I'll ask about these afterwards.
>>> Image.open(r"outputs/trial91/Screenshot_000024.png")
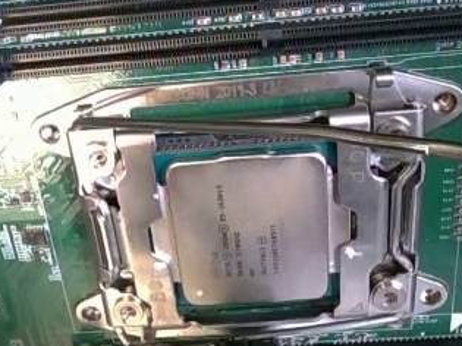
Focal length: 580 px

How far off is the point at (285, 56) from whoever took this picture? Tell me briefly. Approximately 13.1 centimetres.
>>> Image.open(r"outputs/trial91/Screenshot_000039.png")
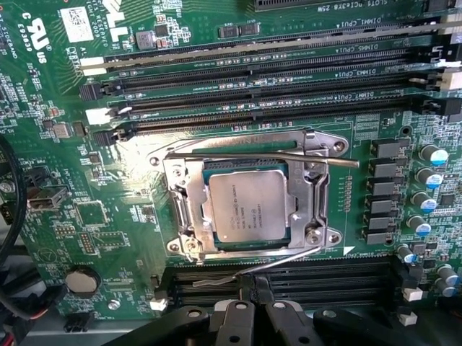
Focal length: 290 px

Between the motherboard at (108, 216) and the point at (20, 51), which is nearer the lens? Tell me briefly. Should be the point at (20, 51).
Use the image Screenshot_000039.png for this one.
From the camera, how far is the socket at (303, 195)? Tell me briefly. 14.9 centimetres from the camera.
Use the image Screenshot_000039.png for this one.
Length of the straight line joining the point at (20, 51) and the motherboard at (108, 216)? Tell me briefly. 9.4 centimetres or so.
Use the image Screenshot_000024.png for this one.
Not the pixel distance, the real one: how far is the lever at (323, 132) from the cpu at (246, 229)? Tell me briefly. Straight line: 3.1 centimetres.
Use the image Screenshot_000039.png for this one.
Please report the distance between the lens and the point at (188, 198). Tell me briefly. Around 15.3 centimetres.
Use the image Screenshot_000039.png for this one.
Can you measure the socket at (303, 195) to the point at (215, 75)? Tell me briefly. Best guess: 7.5 centimetres.
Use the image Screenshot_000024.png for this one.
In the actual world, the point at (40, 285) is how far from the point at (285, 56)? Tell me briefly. Approximately 9.5 centimetres.
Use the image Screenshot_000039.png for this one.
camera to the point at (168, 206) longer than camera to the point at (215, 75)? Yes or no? yes
